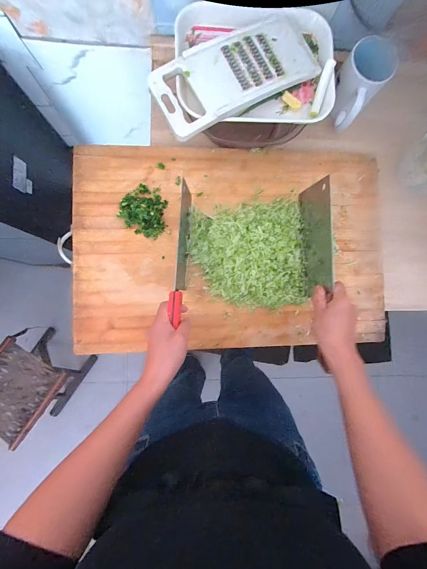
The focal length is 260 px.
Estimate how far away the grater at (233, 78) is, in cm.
40.2
